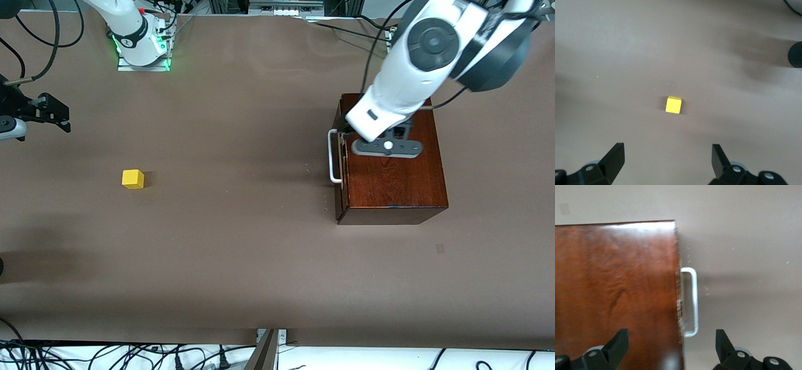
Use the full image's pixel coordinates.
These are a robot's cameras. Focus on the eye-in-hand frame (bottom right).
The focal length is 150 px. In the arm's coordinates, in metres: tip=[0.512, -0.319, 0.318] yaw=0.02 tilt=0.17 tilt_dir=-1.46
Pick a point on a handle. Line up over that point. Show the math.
Handle: pixel (695, 301)
Spot straight below the gripper: (673, 297)
Offset right in the image ≈ 0.066 m
Offset up in the image ≈ -0.096 m
Image right, in the arm's axes = (cos(yaw), sin(yaw)) = (cos(0.02), sin(0.02)) = (1.000, 0.020)
Image up, in the arm's axes = (-sin(yaw), cos(yaw)) = (-0.020, 1.000)
Move = offset right × image right + offset up × image up = 0.066 × (1.000, 0.020) + (-0.096) × (-0.020, 1.000) = (0.068, -0.095) m
Target = tip + move = (0.512, -0.319) + (0.068, -0.095) = (0.580, -0.414) m
Length of the move = √(0.068² + (-0.095)²) = 0.117 m
Lined up before the move (within 0.02 m)? 0.117 ≥ 0.02, so no
